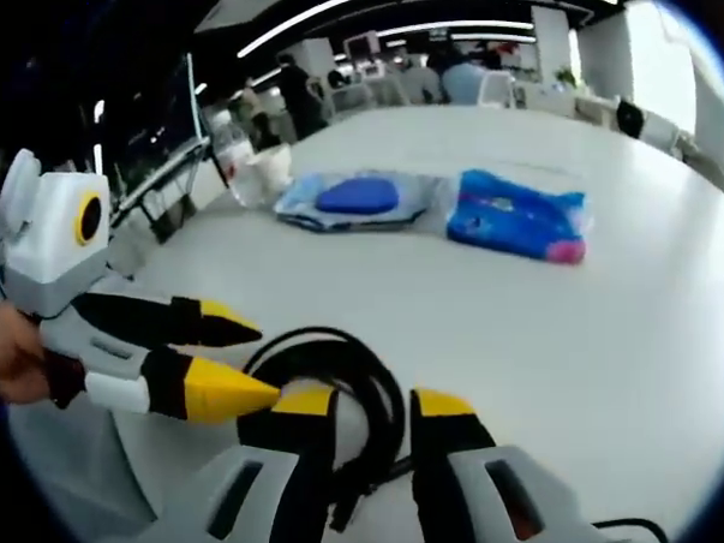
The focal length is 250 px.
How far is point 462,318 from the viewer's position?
0.16 metres

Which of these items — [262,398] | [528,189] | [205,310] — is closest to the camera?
[262,398]

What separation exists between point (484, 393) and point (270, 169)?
35.0 cm

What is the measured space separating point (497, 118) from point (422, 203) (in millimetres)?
568

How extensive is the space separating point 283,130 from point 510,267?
418.6 cm

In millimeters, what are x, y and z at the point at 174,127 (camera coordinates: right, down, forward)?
(-485, -373, 445)

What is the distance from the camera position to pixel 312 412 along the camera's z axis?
0.08 metres

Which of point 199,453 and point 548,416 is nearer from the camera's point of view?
point 548,416

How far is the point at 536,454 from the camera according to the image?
0.276 feet

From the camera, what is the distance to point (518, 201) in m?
0.20

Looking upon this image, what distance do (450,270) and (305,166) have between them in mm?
421

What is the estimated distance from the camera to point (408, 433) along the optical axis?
0.385 feet

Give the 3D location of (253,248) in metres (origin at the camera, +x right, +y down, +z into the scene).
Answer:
(-0.135, -0.030, 0.299)

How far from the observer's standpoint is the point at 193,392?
0.273 ft

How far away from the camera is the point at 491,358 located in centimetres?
13.5

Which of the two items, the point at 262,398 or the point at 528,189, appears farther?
the point at 528,189

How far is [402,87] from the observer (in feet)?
5.88

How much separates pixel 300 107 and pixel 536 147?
132.07 inches

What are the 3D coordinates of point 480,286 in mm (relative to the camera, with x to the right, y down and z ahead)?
(88, 11, 176)

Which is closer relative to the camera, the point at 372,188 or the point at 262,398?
the point at 262,398

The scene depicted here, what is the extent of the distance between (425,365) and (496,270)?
0.10 metres

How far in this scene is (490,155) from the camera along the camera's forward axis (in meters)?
0.35

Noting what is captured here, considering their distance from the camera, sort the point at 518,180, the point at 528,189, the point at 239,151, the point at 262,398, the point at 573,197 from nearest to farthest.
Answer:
the point at 262,398, the point at 573,197, the point at 528,189, the point at 518,180, the point at 239,151
